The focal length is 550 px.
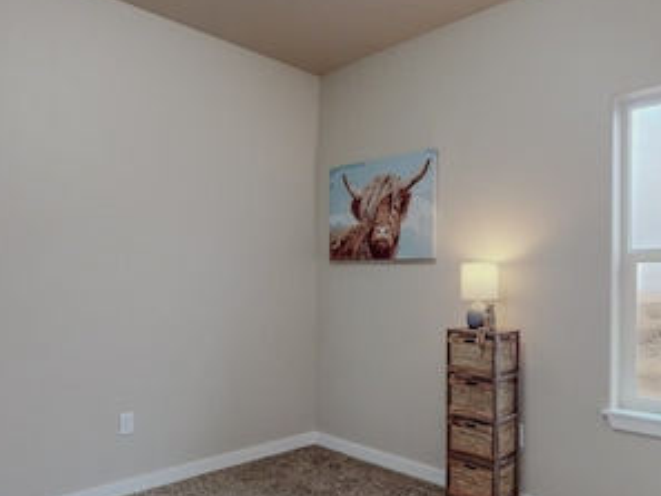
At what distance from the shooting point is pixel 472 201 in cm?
311

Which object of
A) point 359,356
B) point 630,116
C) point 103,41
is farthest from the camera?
point 359,356

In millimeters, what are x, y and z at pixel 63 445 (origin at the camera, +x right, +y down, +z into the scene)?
(-1360, 1020, 2818)

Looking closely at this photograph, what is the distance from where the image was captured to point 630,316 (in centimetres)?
254

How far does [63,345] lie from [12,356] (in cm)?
23

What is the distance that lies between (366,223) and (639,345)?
1.79 m

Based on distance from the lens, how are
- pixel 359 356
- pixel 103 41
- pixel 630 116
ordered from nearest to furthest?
pixel 630 116
pixel 103 41
pixel 359 356

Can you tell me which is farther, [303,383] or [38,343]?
[303,383]

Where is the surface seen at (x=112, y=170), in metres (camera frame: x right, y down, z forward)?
(-1.18, -0.41, 3.08)

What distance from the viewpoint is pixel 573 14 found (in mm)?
2747

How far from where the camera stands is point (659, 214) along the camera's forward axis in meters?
2.50

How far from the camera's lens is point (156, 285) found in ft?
10.6

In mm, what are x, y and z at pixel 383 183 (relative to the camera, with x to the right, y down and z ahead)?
(350, -405, 3588)

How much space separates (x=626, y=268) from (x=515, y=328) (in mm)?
616

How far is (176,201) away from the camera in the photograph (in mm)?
3340

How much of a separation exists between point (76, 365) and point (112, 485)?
69 cm

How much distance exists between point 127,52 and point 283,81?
3.65ft

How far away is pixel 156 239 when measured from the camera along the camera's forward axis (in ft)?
10.6

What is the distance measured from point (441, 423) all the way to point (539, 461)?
2.00 ft

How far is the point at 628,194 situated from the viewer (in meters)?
2.59

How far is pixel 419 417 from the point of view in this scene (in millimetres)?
3277

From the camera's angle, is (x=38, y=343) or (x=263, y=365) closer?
(x=38, y=343)

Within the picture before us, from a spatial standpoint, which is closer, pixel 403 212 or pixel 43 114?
pixel 43 114
